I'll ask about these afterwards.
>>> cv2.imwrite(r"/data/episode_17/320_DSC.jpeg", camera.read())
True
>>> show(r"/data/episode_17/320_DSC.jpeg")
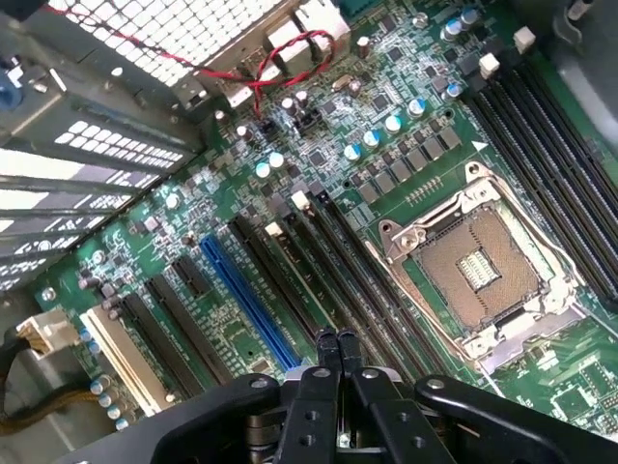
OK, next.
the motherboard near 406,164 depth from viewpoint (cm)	20.8
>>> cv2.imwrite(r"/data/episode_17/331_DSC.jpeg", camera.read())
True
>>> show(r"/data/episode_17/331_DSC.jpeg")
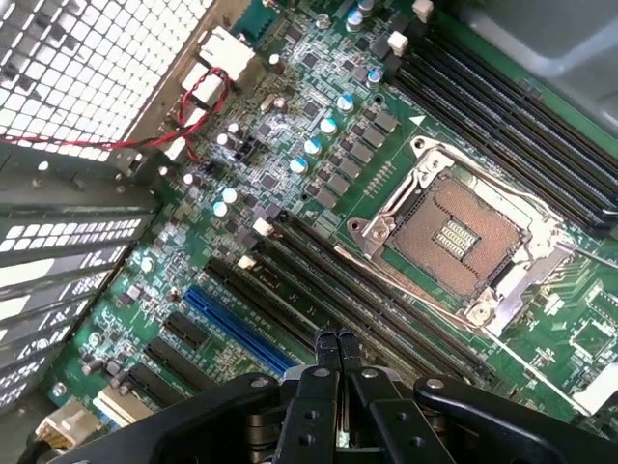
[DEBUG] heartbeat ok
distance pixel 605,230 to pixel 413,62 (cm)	12.8
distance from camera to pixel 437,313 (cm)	21.0
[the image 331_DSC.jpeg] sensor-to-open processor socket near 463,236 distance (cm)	20.6
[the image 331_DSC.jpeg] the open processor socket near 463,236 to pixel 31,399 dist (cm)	27.9
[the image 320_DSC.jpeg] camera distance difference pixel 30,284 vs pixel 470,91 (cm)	4.7
